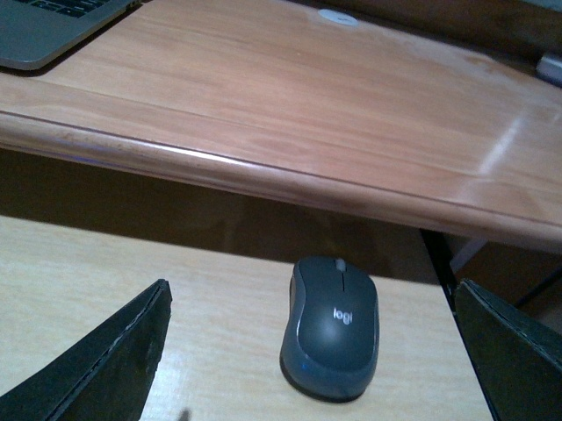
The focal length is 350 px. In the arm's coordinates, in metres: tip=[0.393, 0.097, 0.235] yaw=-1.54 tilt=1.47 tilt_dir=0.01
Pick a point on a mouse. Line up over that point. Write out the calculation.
Mouse: pixel (332, 328)
Spot straight below the gripper: (279, 368)
Offset right in the image ≈ 0.037 m
Offset up in the image ≈ 0.050 m
Image right, in the arm's axes = (cos(yaw), sin(yaw)) = (cos(-1.54), sin(-1.54)) = (0.031, -1.000)
Image up, in the arm's axes = (-sin(yaw), cos(yaw)) = (1.000, 0.031)
Move = offset right × image right + offset up × image up = 0.037 × (0.031, -1.000) + 0.050 × (1.000, 0.031) = (0.051, -0.035) m
New position = tip + move = (0.393, 0.097) + (0.051, -0.035) = (0.444, 0.062) m
Distance to move = √(0.051² + (-0.035)²) = 0.062 m
Already lined up (within 0.02 m)? 0.062 ≥ 0.02, so no
